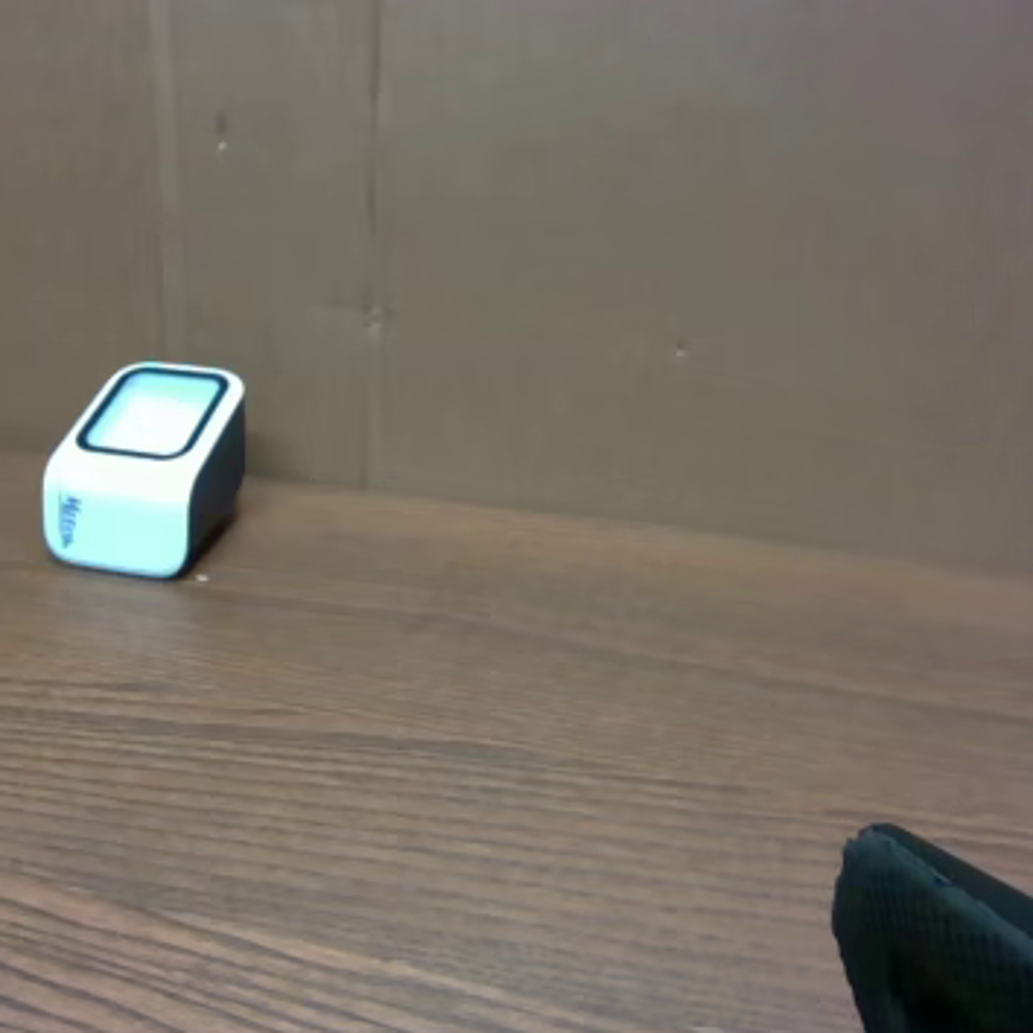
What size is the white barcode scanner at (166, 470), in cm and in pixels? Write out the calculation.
Actual size ≈ 10.9 cm
Opposite edges: (52, 459), (240, 478)
Apparent size = √((240 - 52)² + (478 - 459)²) = 189 px
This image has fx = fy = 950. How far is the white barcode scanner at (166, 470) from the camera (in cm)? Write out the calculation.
Depth = focal length · actual size / apparent size = 950 · 10.9 / 189 = 54.8 cm
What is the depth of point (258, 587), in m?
0.528
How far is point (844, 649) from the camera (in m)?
0.488
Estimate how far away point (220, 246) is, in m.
0.618
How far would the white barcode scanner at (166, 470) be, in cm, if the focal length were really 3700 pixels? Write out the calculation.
Depth = focal length · actual size / apparent size = 3700 · 10.9 / 189 = 213.4 cm
